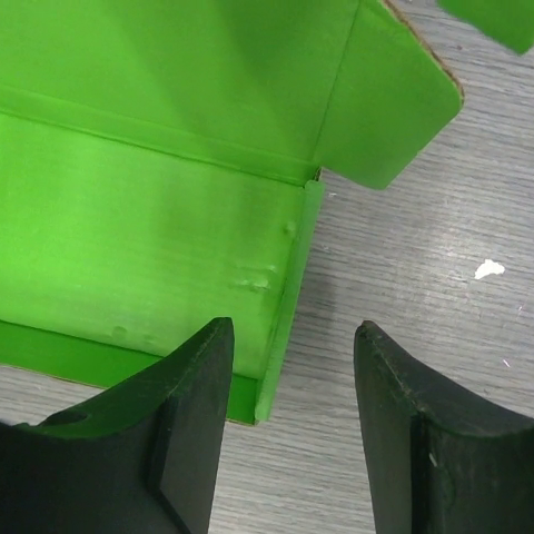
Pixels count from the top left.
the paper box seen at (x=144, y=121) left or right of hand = Left.
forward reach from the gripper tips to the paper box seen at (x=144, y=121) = 1.7 in.
